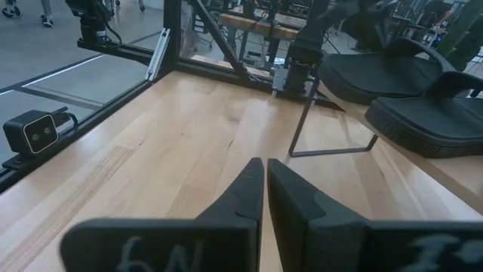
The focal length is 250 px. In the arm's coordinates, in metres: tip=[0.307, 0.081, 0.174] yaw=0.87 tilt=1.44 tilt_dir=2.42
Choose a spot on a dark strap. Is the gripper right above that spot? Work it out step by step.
Dark strap: pixel (403, 47)
Going straight down, the gripper lands: below the image
Gap right in the image ≈ 0.211 m
Gap up in the image ≈ 0.275 m
Image right, in the arm's axes = (cos(yaw), sin(yaw)) = (cos(0.87), sin(0.87)) = (0.645, 0.764)
Image up, in the arm's axes = (-sin(yaw), cos(yaw)) = (-0.764, 0.645)
Move = gap right · image right + gap up · image up = 0.211 · (0.645, 0.764) + 0.275 · (-0.764, 0.645) = (-0.074, 0.339) m
Goal = tip + move = (0.307, 0.081) + (-0.074, 0.339) = (0.233, 0.420) m
Distance to move = √((-0.074)² + 0.339²) = 0.347 m
Lined up (within 0.02 m)? 0.347 ≥ 0.02, so no
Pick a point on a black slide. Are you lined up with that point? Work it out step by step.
Black slide: pixel (432, 123)
Going straight down, the gripper lands: below the image
Gap right in the image ≈ 0.167 m
Gap up in the image ≈ 0.116 m
Image right, in the arm's axes = (cos(yaw), sin(yaw)) = (cos(0.87), sin(0.87)) = (0.645, 0.764)
Image up, in the arm's axes = (-sin(yaw), cos(yaw)) = (-0.764, 0.645)
Move = gap right · image right + gap up · image up = 0.167 · (0.645, 0.764) + 0.116 · (-0.764, 0.645) = (0.019, 0.202) m
Goal = tip + move = (0.307, 0.081) + (0.019, 0.202) = (0.326, 0.283) m
Distance to move = √(0.019² + 0.202²) = 0.203 m
Lined up (within 0.02 m)? 0.203 ≥ 0.02, so no
